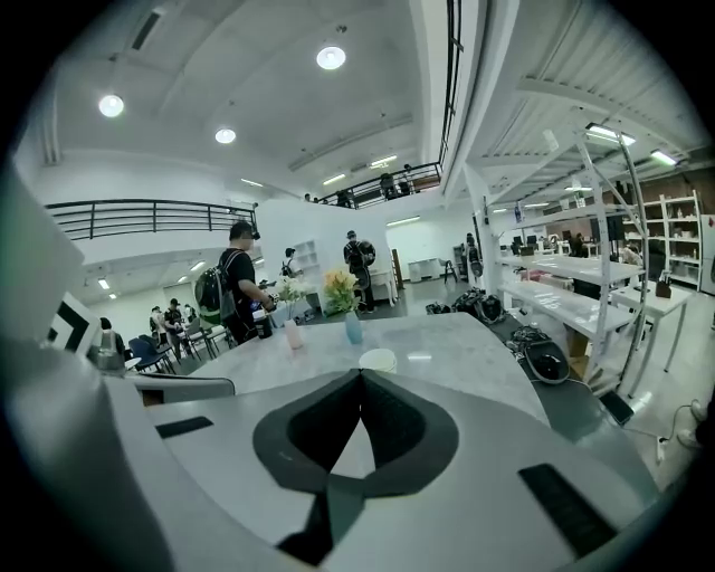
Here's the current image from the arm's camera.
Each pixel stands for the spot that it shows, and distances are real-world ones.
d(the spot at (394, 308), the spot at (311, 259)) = 2.40 m
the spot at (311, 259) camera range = 4.14 m
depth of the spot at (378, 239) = 3.84 m
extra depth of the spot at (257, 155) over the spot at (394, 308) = 0.98 m
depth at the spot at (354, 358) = 0.52 m
